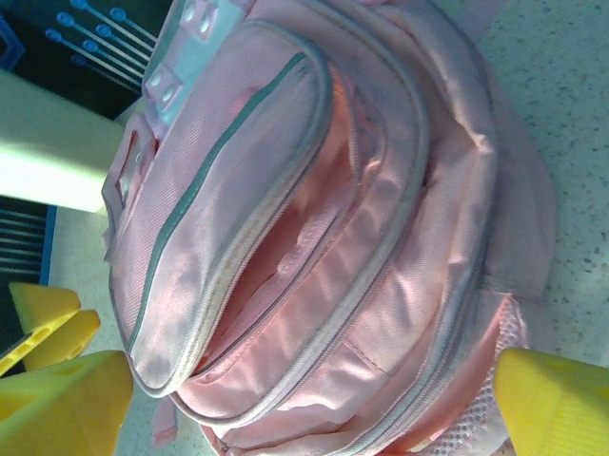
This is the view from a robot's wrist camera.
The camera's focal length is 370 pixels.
which one is more distant the spot at x=169, y=53 or the spot at x=309, y=97
spot at x=169, y=53
Find the distance between the spot at x=325, y=335 and the camera. Report lengths in millimeters.
185
Which one is closer to the lens, the spot at x=5, y=325 or the spot at x=250, y=185, in this image?
spot at x=250, y=185
Next, the distance between the spot at x=325, y=335 and the spot at x=5, y=325. Report lengths in millimeters.
186
